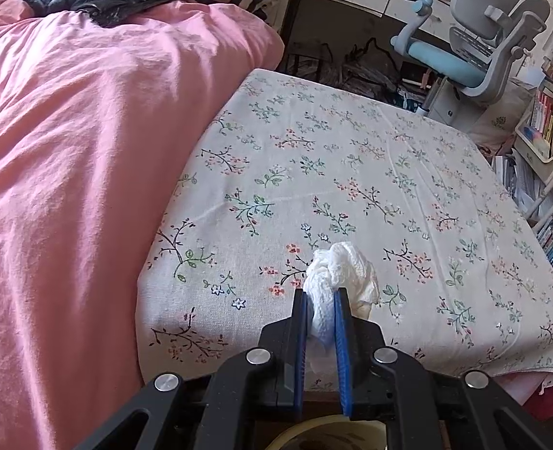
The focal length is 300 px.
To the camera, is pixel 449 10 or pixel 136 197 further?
pixel 449 10

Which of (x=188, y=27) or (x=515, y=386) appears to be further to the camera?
(x=188, y=27)

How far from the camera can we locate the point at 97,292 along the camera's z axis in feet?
0.54

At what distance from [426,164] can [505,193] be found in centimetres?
17.7

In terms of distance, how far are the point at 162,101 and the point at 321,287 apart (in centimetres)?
27.5

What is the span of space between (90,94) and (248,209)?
0.687ft

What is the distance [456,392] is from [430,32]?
1.47m

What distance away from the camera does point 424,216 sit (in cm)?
31.3

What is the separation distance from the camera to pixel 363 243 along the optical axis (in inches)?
10.38

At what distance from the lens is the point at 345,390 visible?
66 millimetres

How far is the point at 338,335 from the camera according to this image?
90 mm

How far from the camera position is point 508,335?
209mm

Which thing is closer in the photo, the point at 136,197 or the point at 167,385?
the point at 167,385

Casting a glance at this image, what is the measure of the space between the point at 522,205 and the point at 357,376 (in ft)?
3.75

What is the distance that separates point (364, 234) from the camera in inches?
10.72

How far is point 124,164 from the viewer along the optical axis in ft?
0.72

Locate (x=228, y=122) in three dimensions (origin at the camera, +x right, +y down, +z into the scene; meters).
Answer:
(-0.062, -0.125, 0.351)

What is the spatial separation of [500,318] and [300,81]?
493 millimetres

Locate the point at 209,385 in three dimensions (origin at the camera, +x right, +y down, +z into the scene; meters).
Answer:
(-0.018, 0.041, 0.068)

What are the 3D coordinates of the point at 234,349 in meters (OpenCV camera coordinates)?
(-0.031, 0.085, 0.192)

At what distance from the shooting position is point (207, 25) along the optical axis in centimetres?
51.2

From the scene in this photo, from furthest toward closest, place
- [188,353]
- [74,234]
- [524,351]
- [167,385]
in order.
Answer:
[524,351]
[188,353]
[74,234]
[167,385]

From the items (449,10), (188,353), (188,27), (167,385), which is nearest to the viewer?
(167,385)
